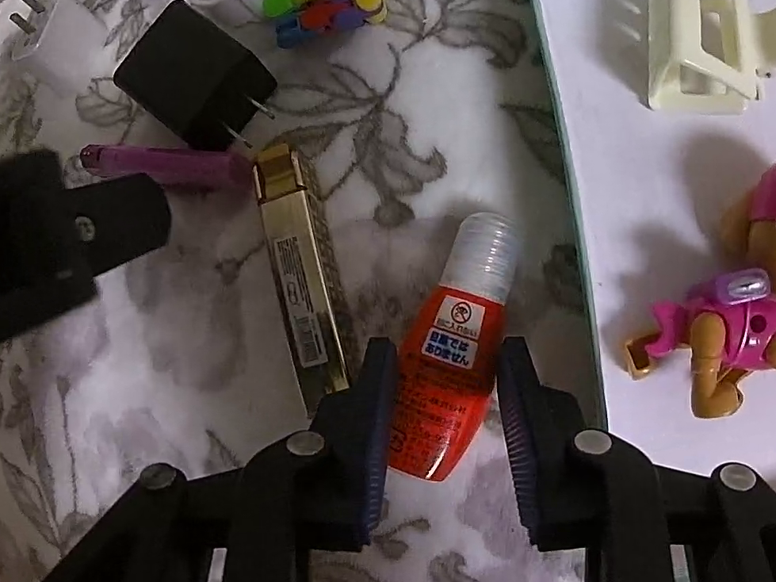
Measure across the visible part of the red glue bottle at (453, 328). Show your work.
Real size ≈ 7.5 cm
Edges: (424, 478), (477, 213)
Size in the image = sqrt((477 - 424)^2 + (478 - 213)^2) = 270 px
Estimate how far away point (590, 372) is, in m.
0.133
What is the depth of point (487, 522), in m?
0.126
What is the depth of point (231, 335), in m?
0.149
